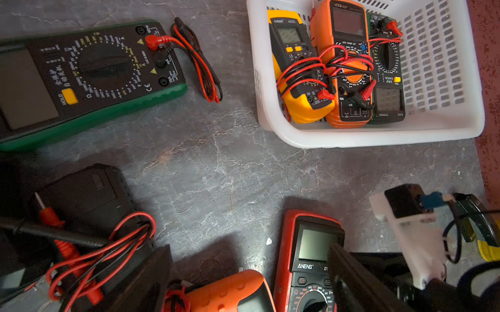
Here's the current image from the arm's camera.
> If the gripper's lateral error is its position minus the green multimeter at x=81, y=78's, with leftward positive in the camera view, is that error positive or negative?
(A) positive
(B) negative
B
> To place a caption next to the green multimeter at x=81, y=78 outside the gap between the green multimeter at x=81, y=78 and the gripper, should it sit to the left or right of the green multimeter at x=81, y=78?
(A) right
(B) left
B
